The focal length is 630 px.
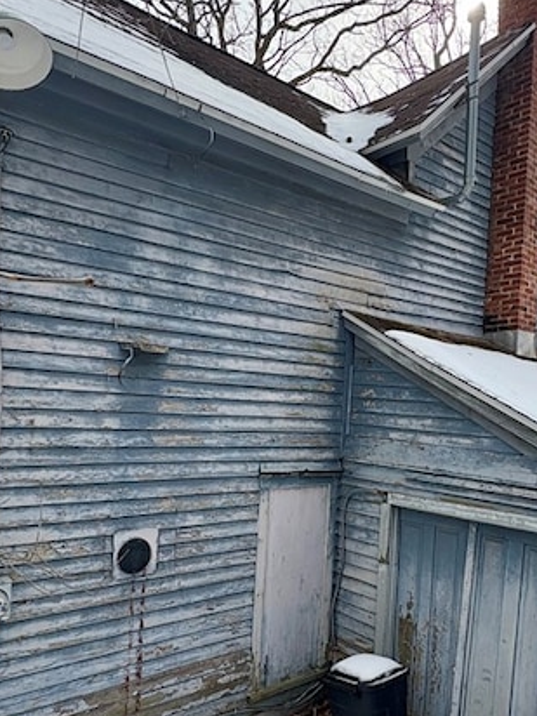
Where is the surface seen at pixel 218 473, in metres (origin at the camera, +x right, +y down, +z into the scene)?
(-0.45, 1.07, 5.72)

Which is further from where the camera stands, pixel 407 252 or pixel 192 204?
pixel 407 252

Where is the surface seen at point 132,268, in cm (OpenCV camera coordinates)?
(-107, -68, 518)

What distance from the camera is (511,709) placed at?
5021mm

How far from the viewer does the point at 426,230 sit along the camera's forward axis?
7688 millimetres

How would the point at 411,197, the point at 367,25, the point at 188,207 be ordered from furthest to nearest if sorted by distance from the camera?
1. the point at 367,25
2. the point at 411,197
3. the point at 188,207

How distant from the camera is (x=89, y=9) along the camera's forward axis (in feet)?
22.8

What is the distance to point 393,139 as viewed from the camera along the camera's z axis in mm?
7310

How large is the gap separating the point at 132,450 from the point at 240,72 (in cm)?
590

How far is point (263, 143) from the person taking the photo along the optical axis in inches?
217

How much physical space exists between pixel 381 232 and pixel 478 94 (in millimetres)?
2155

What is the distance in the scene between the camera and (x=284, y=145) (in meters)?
5.62

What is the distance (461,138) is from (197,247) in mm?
4345

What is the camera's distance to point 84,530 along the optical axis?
4.83m

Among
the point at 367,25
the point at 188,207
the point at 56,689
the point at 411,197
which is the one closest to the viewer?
the point at 56,689

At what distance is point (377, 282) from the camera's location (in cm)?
717

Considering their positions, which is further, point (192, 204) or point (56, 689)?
point (192, 204)

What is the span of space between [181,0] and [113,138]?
14.1 metres

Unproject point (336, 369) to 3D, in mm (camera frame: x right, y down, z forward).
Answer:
(719, 144, 6661)

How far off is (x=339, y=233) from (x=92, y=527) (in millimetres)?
3843

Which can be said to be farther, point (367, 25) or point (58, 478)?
point (367, 25)

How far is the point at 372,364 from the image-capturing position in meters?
6.51

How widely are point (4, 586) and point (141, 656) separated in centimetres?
143
